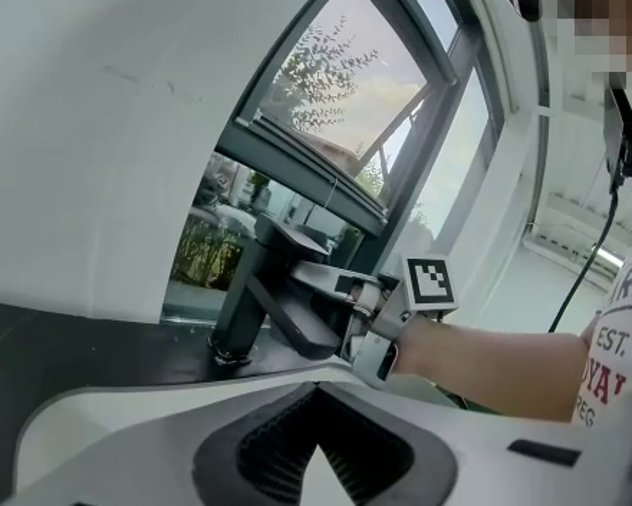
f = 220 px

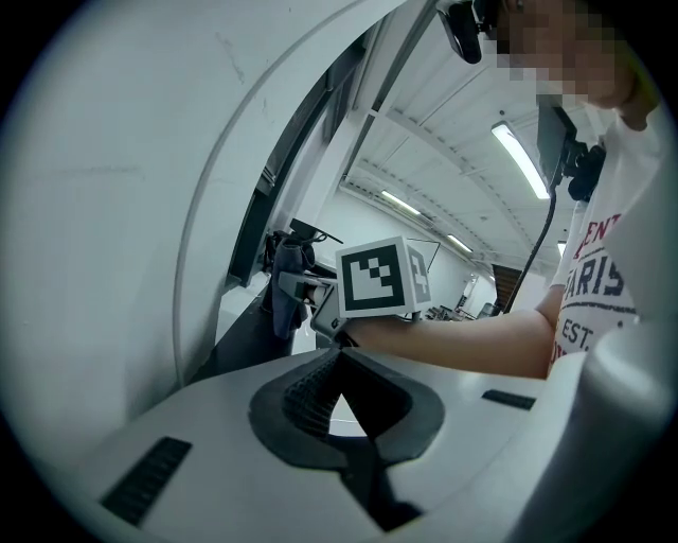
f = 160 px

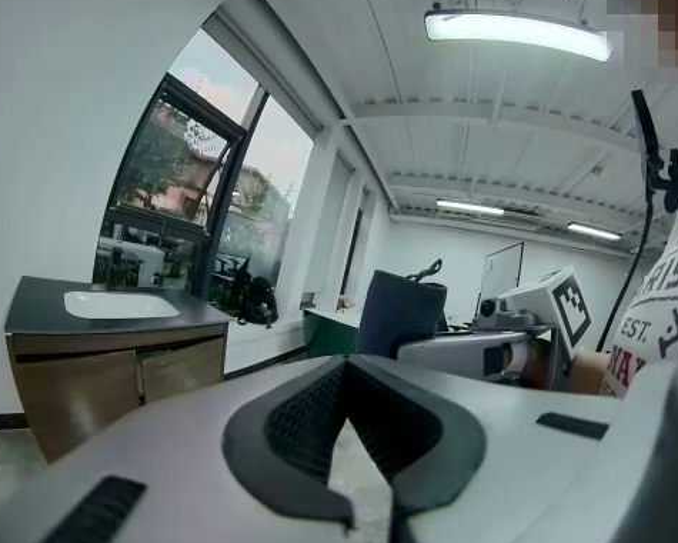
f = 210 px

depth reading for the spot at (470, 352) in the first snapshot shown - 18.2 centimetres
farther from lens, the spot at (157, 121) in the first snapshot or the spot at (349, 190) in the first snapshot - the spot at (349, 190) in the first snapshot
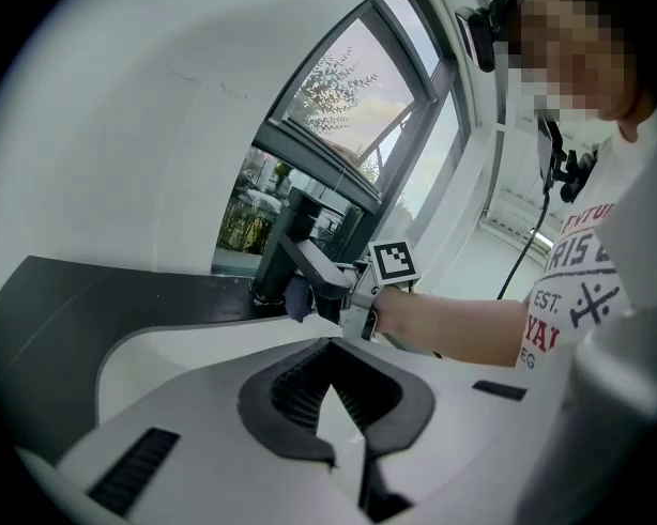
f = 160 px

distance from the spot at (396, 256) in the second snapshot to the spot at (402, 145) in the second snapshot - 317.1 centimetres
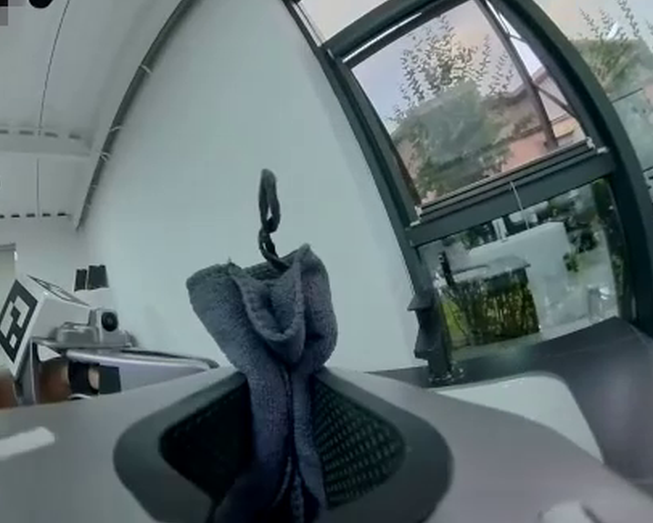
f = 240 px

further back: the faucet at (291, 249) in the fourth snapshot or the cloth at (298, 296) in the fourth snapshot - the cloth
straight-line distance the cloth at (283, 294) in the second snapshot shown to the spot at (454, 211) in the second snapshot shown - 473.0 centimetres
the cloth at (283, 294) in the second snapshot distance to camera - 23.4 centimetres
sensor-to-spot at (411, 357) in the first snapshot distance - 20.0 centimetres
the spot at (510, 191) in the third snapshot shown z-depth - 278.6 centimetres
